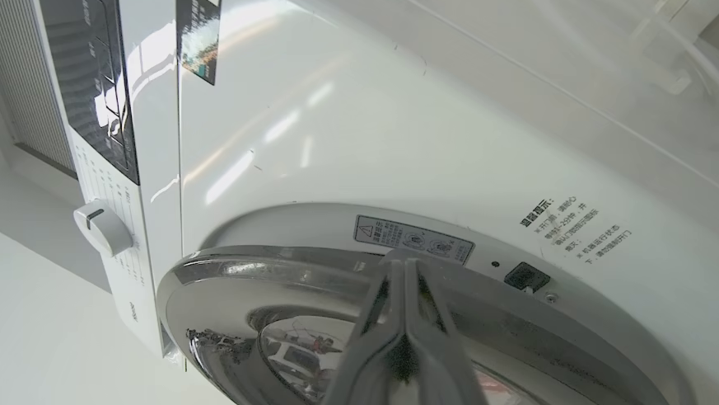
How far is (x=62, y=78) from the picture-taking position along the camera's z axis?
0.29 m

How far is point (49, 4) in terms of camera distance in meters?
0.25

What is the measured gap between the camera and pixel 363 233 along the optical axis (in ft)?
0.68

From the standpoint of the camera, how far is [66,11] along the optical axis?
0.25 meters

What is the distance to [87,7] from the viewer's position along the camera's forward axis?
23.4 cm

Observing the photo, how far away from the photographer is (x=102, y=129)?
0.958 ft
